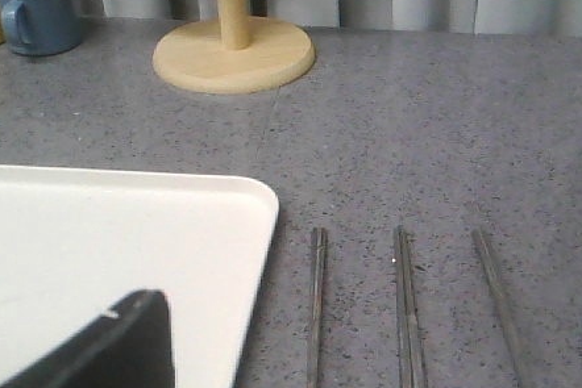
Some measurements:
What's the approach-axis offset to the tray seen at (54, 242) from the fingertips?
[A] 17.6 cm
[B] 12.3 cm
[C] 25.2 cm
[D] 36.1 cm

C

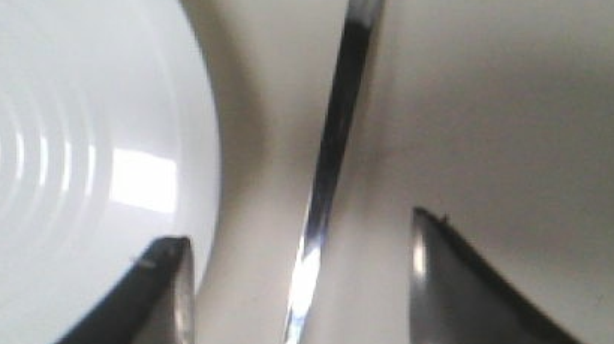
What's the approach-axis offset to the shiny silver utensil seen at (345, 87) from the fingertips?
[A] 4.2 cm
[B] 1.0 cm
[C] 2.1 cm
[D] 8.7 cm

D

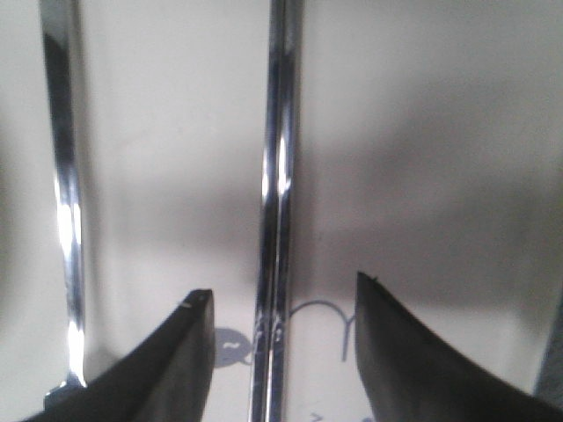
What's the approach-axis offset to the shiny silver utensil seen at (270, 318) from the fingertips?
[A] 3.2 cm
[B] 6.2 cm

A

